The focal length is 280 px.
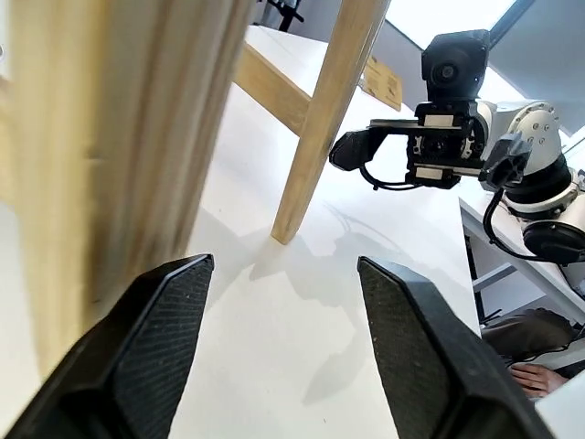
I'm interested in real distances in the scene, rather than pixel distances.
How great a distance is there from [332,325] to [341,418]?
0.070m

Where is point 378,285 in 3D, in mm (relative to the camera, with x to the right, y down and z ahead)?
(27, 14, 85)

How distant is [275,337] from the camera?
0.207 meters

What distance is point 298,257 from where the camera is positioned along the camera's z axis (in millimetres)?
276

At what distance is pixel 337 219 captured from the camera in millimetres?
357

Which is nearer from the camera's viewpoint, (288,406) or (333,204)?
(288,406)

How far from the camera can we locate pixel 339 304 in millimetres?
263

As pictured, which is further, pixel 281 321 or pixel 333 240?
pixel 333 240

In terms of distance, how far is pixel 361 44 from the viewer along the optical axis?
16.3cm

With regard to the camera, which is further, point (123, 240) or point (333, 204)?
point (333, 204)

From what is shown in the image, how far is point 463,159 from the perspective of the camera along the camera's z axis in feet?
0.761

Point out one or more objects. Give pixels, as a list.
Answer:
- crossbar (270,87)

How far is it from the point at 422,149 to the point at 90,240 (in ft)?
0.839

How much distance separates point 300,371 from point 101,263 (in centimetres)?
16.1

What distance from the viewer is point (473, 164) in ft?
0.752

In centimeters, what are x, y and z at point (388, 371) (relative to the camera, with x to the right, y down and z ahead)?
(2.7, 3.7, 7.8)

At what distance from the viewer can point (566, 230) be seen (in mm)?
297

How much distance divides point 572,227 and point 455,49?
24.0 cm
